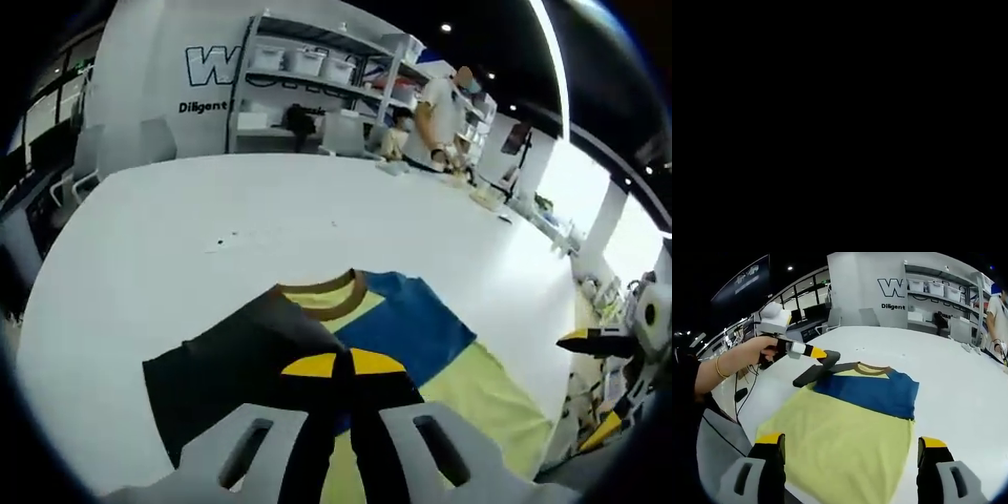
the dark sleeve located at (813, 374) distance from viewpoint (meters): 0.44
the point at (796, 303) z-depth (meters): 3.55
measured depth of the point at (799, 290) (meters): 3.19
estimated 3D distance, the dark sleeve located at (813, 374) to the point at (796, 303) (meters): 4.49
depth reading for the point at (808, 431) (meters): 0.24
